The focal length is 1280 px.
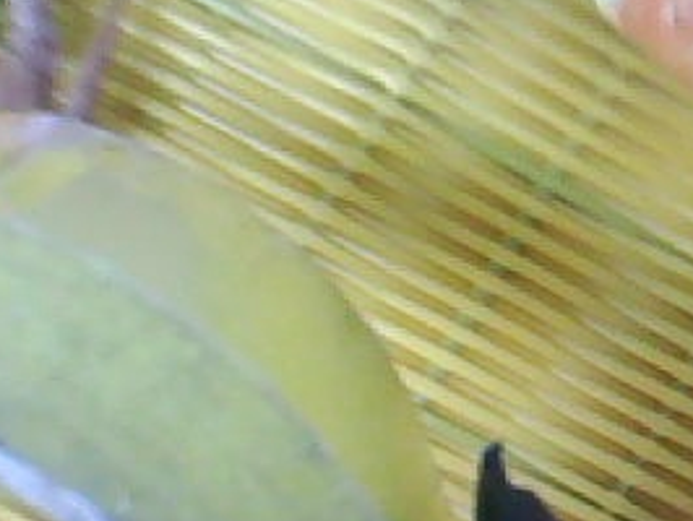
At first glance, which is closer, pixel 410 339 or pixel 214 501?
pixel 214 501

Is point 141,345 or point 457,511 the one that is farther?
point 457,511

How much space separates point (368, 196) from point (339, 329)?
0.12 metres

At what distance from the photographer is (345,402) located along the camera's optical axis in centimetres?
10.1

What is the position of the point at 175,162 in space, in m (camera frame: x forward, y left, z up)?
(0.123, 0.016, 0.009)

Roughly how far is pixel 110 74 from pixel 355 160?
0.156 feet

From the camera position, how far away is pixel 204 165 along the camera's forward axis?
0.766 ft

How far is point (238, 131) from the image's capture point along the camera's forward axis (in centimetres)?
23.6

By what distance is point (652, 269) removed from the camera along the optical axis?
0.24 m

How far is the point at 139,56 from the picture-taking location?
0.23 meters

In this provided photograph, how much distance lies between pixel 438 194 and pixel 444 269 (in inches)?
0.55

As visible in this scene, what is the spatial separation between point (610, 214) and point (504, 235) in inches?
0.79

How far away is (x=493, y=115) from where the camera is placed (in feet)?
0.78

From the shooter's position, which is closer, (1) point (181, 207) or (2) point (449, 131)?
(1) point (181, 207)

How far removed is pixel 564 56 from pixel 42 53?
94 mm

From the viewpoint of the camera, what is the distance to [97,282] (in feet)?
0.29

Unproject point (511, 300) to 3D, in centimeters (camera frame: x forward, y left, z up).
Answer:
(23.9, -3.1, -0.8)

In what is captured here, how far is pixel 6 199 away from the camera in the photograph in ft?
0.30

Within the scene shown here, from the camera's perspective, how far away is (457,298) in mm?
238

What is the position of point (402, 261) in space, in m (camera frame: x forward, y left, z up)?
(0.238, -0.010, 0.000)

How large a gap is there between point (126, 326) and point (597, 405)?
6.46 inches
